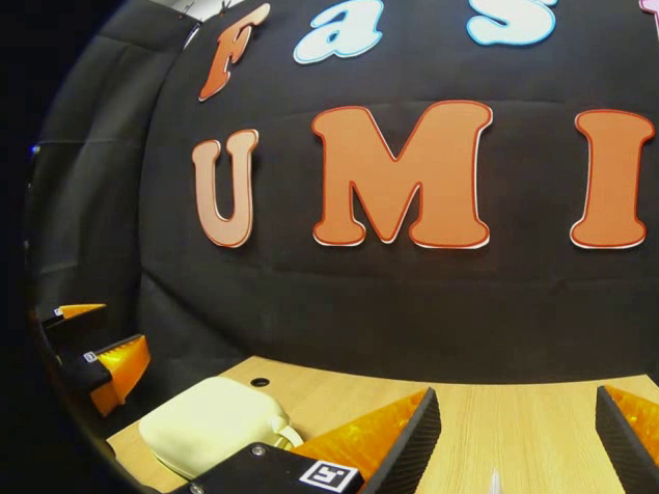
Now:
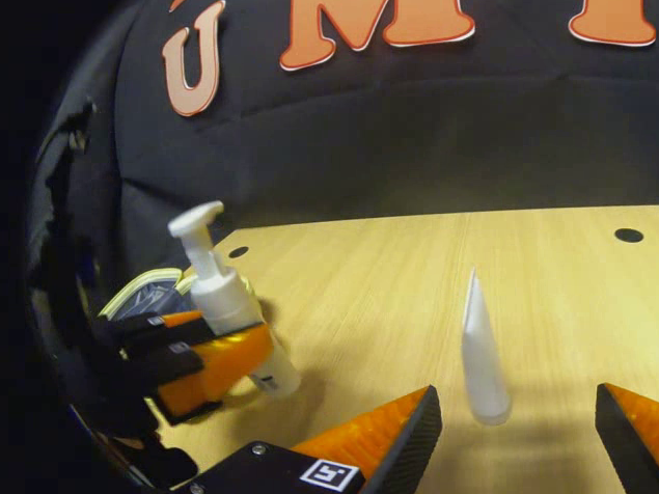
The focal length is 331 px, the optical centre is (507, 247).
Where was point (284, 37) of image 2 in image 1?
[318, 207]
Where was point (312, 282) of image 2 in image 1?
hidden
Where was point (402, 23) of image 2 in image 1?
[426, 222]
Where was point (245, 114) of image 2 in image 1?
[277, 269]
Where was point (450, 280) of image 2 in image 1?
[459, 451]
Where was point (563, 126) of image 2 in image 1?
[559, 319]
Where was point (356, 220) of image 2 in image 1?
[372, 379]
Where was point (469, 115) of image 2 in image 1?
[480, 310]
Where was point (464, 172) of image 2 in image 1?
[472, 354]
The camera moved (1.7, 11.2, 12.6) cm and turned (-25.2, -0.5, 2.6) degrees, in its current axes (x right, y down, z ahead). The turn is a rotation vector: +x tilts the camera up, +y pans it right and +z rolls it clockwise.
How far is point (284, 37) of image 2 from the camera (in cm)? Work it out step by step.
In image 1: (318, 207)
Lens distortion: too large to triangulate
Estimated depth ≈ 37.0 cm
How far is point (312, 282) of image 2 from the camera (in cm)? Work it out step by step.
In image 1: hidden, so can't triangulate
Estimated depth ≈ 47.9 cm
